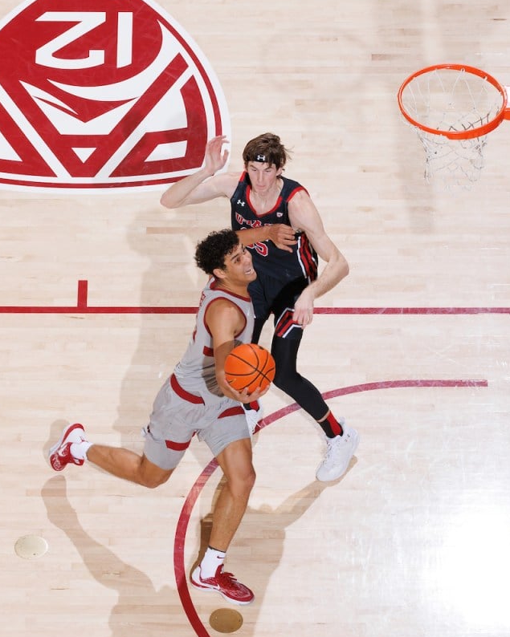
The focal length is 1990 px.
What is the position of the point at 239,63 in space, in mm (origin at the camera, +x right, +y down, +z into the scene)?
(-127, -2127, 16573)

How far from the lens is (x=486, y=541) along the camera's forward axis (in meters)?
12.8

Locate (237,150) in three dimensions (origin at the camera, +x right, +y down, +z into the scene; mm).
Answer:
(-140, -1329, 15700)

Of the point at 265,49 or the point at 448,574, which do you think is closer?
the point at 448,574

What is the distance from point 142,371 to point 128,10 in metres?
4.24

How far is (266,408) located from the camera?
13.8 metres

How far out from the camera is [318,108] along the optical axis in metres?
16.2

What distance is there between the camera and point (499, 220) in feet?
49.5

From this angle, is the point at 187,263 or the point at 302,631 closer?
the point at 302,631

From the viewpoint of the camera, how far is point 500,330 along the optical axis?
46.6 ft

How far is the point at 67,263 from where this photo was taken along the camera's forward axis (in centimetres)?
1483

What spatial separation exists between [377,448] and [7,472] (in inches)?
97.7

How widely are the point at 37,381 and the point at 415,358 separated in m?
2.67

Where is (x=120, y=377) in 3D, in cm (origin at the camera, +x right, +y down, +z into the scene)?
(-94, 42, 1398)

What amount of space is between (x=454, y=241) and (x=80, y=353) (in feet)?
9.78

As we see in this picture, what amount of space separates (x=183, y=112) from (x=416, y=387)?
3567mm

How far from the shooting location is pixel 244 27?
55.5ft

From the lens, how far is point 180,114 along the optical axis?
1609 cm

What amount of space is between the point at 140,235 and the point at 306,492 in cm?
290

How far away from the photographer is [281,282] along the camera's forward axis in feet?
42.0

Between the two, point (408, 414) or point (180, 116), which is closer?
point (408, 414)
